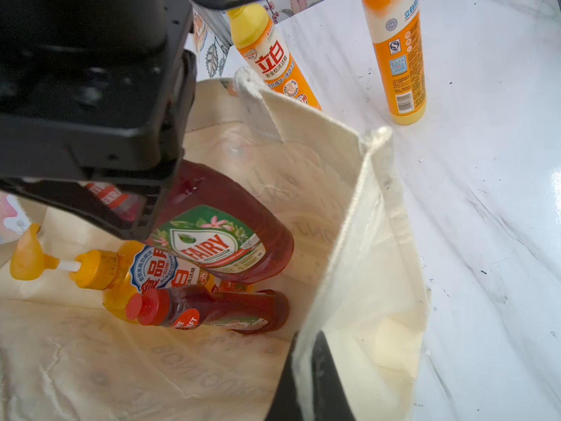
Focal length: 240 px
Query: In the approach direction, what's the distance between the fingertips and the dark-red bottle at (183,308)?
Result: Still 10.1 cm.
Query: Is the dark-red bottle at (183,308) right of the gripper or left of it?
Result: Pretty sure it's left.
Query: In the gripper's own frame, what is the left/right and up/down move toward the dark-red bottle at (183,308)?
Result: Move the gripper 11.9 cm left and 9.2 cm down.
